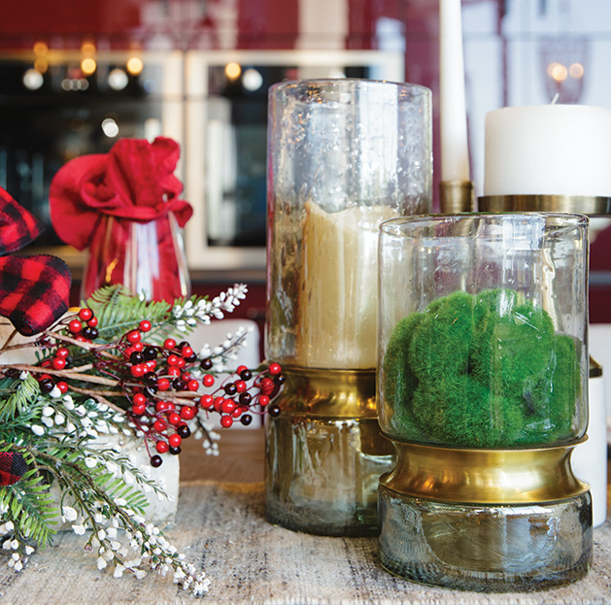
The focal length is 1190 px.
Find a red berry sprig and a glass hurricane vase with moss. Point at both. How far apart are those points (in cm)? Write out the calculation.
Red berry sprig: at (161, 382), depth ≈ 96.1 cm
Glass hurricane vase with moss: at (483, 399), depth ≈ 86.3 cm
Gap across the image ≈ 24.5 cm
Depth gap = 96.1 - 86.3 = 9.8 cm
Distance = √(gap across the image² + depth gap²) = √(24.5² + 9.8²) = 26.4 cm
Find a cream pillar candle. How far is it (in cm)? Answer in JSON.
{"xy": [340, 287], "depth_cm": 101.5}
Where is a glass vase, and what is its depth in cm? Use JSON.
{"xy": [335, 288], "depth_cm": 101.6}
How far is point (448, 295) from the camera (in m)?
0.88
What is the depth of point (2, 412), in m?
0.94
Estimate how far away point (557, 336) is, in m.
0.88
